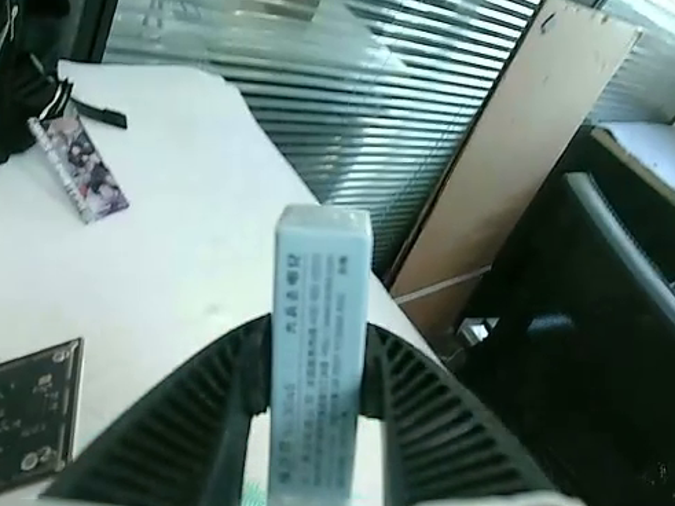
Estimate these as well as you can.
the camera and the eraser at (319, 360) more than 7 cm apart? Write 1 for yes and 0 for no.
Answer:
1
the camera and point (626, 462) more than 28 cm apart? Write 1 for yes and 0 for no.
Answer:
1
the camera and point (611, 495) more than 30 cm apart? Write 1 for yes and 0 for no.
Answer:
1
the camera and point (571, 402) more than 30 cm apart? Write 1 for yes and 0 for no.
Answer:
1
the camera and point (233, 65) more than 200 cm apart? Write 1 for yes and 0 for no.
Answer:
0
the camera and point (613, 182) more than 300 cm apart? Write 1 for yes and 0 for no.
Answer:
0
